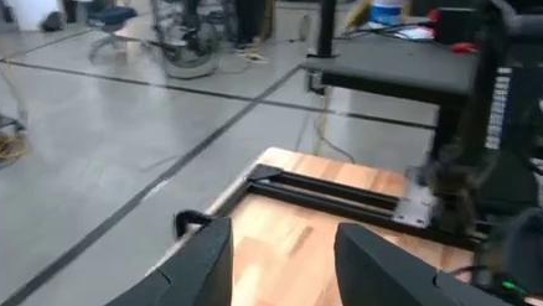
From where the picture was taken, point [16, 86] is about 3823 mm away.
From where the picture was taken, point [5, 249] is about 1880 mm away.
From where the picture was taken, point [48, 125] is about 3064 mm away.
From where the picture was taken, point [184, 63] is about 4191 mm away.
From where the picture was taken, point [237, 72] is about 3951 mm away.
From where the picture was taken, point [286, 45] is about 4686 mm away.
